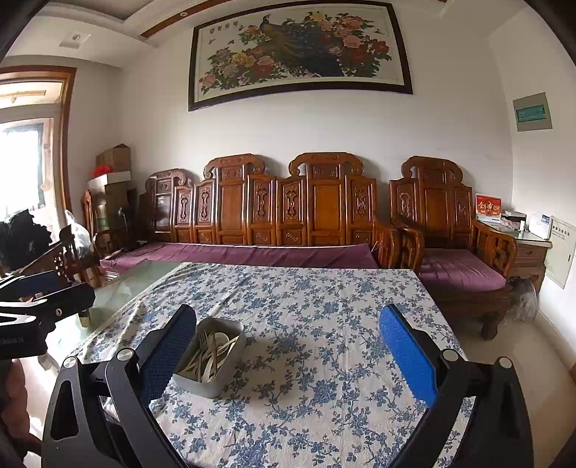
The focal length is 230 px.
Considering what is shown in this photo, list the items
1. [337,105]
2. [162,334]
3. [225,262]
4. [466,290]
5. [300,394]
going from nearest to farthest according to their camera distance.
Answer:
[162,334] → [300,394] → [466,290] → [225,262] → [337,105]

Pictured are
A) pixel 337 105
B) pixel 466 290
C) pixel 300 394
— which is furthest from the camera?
pixel 337 105

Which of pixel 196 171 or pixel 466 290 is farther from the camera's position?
pixel 196 171

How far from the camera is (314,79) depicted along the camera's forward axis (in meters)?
1.39

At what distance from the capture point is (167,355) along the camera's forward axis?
0.07 m

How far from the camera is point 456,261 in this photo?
107.6cm

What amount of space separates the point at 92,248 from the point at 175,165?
41.73 inches

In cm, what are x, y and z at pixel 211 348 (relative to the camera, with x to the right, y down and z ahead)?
(-18.1, 26.9, 46.7)

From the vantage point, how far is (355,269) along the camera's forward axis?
902 mm

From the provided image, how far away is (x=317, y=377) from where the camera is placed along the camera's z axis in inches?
15.96

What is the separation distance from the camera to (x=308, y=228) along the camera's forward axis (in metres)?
1.57

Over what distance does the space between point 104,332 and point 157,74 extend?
92.60 inches

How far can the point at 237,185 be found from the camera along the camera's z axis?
5.472 feet

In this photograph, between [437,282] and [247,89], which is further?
[247,89]

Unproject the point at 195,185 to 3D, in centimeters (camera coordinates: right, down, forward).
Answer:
(-76.8, -41.2, 175.5)

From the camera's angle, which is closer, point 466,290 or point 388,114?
point 466,290

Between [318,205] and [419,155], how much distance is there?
85.3 cm

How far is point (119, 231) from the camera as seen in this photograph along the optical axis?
162.6 cm

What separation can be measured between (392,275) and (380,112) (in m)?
1.20

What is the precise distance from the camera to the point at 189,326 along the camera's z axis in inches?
3.91

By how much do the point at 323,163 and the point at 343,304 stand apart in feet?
3.65

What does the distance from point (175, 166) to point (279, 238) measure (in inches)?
45.60

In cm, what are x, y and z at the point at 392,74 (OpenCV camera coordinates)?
(77.0, -119.6, 124.9)
